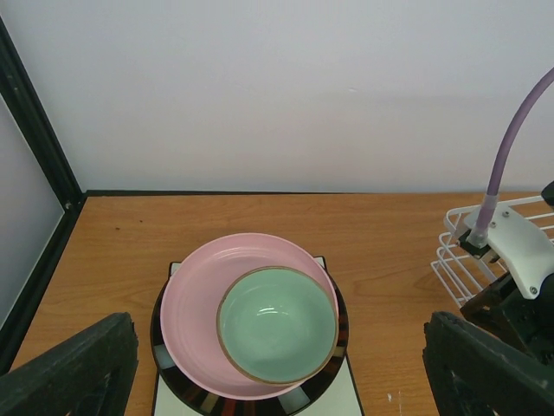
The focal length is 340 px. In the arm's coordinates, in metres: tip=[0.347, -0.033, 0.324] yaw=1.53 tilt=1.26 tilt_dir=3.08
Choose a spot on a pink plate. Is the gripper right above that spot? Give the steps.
Pink plate: at (196, 288)
Spot straight below the gripper: below the picture
Gap right in the picture ≈ -0.081 m
Gap up in the picture ≈ 0.191 m
Picture right, in the arm's axes = (cos(yaw), sin(yaw)) = (cos(1.53), sin(1.53)) = (0.041, 0.999)
Picture up, in the arm's axes = (-sin(yaw), cos(yaw)) = (-0.999, 0.041)
Move = gap right × picture right + gap up × picture up = -0.081 × (0.041, 0.999) + 0.191 × (-0.999, 0.041) = (-0.194, -0.073) m
Target = tip + move = (0.347, -0.033) + (-0.194, -0.073) = (0.153, -0.106) m
Distance to move = √((-0.194)² + (-0.073)²) = 0.207 m
Lined up (within 0.02 m)? 0.207 ≥ 0.02, so no
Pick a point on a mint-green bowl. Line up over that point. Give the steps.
Mint-green bowl: at (278, 321)
Spot straight below the gripper: below the picture
Gap right in the picture ≈ 0.017 m
Gap up in the picture ≈ 0.142 m
Picture right, in the arm's axes = (cos(yaw), sin(yaw)) = (cos(1.53), sin(1.53)) = (0.041, 0.999)
Picture up, in the arm's axes = (-sin(yaw), cos(yaw)) = (-0.999, 0.041)
Move = gap right × picture right + gap up × picture up = 0.017 × (0.041, 0.999) + 0.142 × (-0.999, 0.041) = (-0.141, 0.023) m
Target = tip + move = (0.347, -0.033) + (-0.141, 0.023) = (0.206, -0.010) m
Distance to move = √((-0.141)² + 0.023²) = 0.143 m
Already lined up (within 0.02 m)? 0.143 ≥ 0.02, so no
